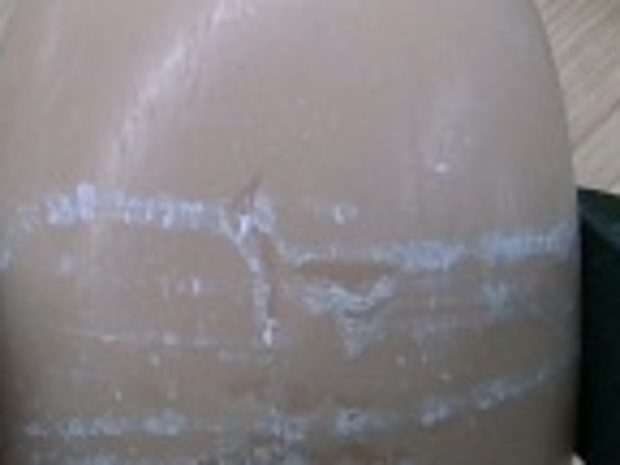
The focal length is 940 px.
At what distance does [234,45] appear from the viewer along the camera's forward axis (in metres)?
0.078

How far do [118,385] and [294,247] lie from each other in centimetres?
1.8

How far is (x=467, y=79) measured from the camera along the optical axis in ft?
0.268

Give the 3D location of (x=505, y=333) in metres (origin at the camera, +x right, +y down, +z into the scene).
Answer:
(0.016, 0.009, 0.081)

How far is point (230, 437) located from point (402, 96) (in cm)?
3.1

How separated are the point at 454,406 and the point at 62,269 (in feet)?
0.112

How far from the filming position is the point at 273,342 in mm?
75

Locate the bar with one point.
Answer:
(277, 303)

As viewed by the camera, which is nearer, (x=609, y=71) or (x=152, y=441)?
(x=152, y=441)

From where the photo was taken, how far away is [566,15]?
0.191m

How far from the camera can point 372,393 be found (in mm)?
76

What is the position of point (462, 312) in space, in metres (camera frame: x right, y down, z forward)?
(0.012, 0.007, 0.079)

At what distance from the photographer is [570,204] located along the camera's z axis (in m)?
0.090

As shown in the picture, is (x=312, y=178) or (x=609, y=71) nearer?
(x=312, y=178)

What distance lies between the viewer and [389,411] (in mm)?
76

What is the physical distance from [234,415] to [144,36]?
32mm

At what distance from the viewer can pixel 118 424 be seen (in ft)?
0.244
